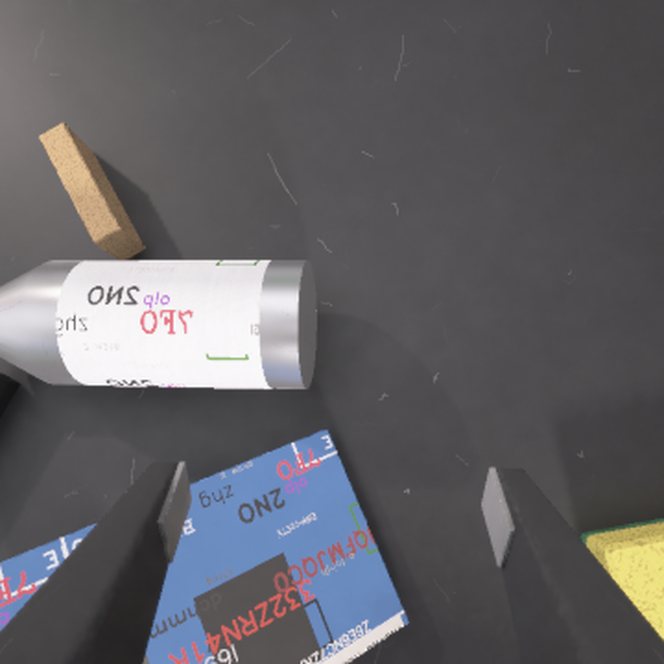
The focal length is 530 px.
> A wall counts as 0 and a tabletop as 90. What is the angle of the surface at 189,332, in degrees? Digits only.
71
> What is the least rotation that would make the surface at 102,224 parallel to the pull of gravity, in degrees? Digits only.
88
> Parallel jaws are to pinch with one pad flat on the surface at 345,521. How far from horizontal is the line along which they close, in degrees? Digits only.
62
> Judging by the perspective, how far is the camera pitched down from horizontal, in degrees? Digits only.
77
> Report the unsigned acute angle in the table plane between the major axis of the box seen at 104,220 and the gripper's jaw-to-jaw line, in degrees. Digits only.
58
